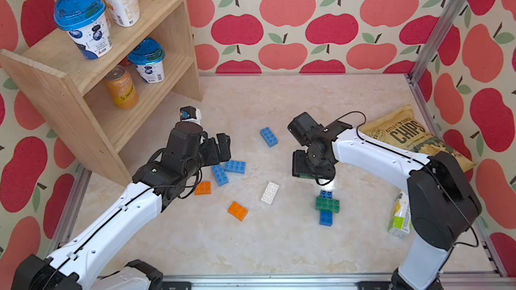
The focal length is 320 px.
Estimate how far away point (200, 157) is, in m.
0.71
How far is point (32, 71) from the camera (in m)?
0.59
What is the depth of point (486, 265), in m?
0.81
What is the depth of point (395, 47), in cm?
118.2
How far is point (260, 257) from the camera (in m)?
0.82
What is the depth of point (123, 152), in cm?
79.6
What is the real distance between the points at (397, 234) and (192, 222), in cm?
55.5
